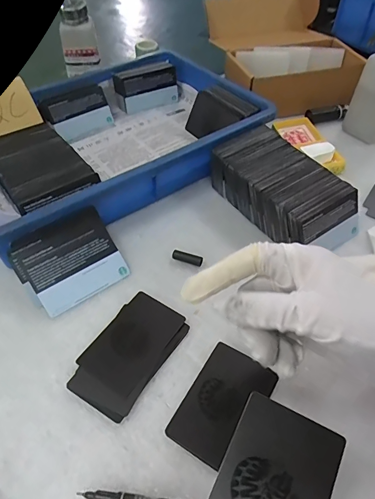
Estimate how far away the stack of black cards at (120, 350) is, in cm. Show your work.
Endpoints: (162, 304), (89, 404)
True span ≈ 10.5 cm
Apparent span = sqrt((162 - 89)^2 + (404 - 304)^2) = 124 px
Focal length ≈ 370 px
Distance = focal length * true span / apparent span = 370 * 10.5 / 124 = 31.3 cm
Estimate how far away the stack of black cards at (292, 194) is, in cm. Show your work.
Endpoints: (218, 146), (349, 239)
True span ≈ 17.8 cm
Apparent span = sqrt((349 - 218)^2 + (239 - 146)^2) = 161 px
Distance = focal length * true span / apparent span = 370 * 17.8 / 161 = 40.9 cm
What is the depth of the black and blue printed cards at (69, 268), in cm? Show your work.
Endpoints: (22, 283), (109, 234)
True span ≈ 9.5 cm
Apparent span = sqrt((109 - 22)^2 + (283 - 234)^2) = 100 px
Distance = focal length * true span / apparent span = 370 * 9.5 / 100 = 35.1 cm
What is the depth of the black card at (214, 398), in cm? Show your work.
Endpoints: (250, 358), (188, 451)
True span ≈ 8.6 cm
Apparent span = sqrt((250 - 188)^2 + (451 - 358)^2) = 112 px
Distance = focal length * true span / apparent span = 370 * 8.6 / 112 = 28.4 cm
